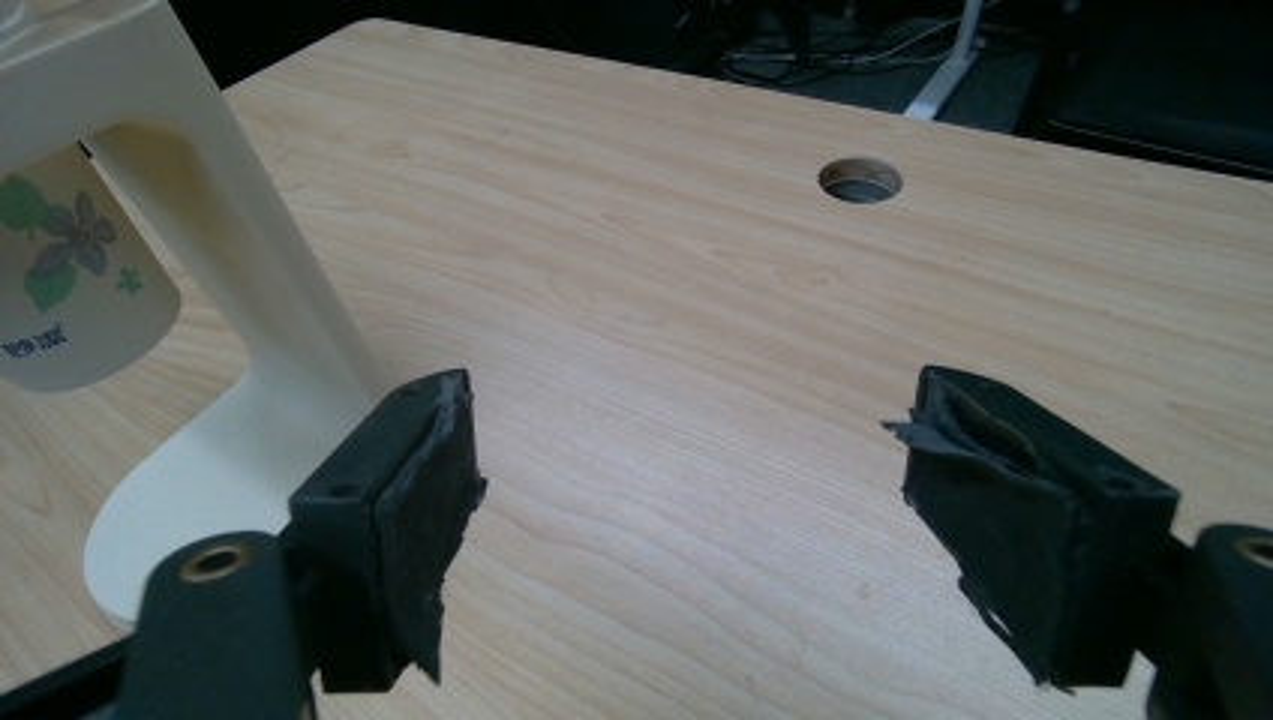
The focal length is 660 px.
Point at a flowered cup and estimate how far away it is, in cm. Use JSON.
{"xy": [76, 283], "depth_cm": 18.2}
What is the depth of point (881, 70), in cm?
184.8
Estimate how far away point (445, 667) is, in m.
0.229
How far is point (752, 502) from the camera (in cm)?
26.1
